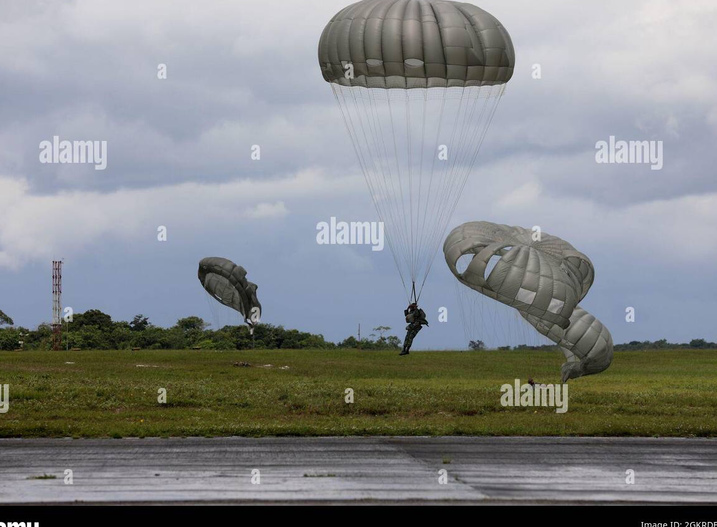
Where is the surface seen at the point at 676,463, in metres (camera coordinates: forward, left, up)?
(25.12, -9.07, -5.71)

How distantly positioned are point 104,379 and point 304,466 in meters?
29.0

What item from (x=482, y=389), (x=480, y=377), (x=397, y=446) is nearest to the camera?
(x=397, y=446)

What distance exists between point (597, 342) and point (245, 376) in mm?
24381

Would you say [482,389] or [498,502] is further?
[482,389]

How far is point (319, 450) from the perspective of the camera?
86.4ft

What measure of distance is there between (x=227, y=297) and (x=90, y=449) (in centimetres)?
5082

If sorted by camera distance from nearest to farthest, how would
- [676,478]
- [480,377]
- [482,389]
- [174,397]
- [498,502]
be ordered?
[498,502]
[676,478]
[174,397]
[482,389]
[480,377]

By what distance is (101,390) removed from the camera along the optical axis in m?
42.0

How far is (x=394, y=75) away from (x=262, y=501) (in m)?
21.4

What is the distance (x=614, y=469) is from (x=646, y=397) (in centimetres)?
2238

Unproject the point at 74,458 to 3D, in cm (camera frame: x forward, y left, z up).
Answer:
(2477, 803, -552)

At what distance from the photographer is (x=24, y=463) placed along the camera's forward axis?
23.9 metres

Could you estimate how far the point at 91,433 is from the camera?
30.0 metres

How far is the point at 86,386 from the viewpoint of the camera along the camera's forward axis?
43.5 meters

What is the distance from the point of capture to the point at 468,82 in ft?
119

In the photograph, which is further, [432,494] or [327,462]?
[327,462]

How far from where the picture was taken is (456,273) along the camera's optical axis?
35571mm

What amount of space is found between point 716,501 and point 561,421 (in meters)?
14.7

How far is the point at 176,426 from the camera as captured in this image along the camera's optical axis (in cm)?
3158

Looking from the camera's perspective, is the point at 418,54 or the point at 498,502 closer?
the point at 498,502

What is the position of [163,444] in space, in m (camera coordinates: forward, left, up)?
(27.48, 6.12, -5.69)

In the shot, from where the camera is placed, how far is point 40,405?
36844 millimetres
